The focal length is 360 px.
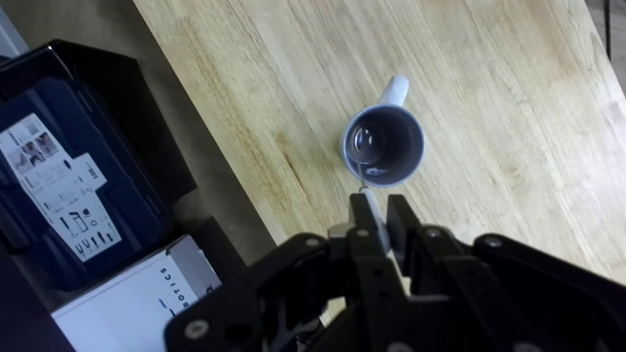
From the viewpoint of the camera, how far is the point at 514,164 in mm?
497

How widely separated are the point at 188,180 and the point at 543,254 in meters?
1.107

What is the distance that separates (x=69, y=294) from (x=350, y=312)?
853mm

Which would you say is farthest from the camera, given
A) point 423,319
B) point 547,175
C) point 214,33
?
point 547,175

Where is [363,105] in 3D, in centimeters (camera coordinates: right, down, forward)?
(6.5, -9.7, 48.3)

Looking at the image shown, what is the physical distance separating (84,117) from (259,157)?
422 mm

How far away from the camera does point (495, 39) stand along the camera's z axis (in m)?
0.475

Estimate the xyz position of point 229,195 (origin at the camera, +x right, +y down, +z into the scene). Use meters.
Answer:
(-0.281, 0.058, 1.187)

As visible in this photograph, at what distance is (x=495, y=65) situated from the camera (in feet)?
1.573

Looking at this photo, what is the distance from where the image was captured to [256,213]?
119.9cm

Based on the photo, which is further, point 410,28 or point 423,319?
point 410,28

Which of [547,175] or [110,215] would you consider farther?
[110,215]

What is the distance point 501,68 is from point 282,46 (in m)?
0.292

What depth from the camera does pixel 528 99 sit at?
0.486m

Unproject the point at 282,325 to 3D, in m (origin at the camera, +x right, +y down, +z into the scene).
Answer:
(-0.009, 0.044, 0.106)

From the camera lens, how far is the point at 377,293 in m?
0.089

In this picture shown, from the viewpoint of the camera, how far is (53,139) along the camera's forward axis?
0.688 m

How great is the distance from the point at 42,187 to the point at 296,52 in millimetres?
587

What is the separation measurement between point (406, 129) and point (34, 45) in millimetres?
1263

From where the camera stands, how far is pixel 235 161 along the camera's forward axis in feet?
1.609

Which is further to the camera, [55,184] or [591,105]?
[55,184]

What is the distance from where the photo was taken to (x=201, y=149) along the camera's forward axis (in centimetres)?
116.4

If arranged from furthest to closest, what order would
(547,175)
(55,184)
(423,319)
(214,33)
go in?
(55,184)
(547,175)
(214,33)
(423,319)
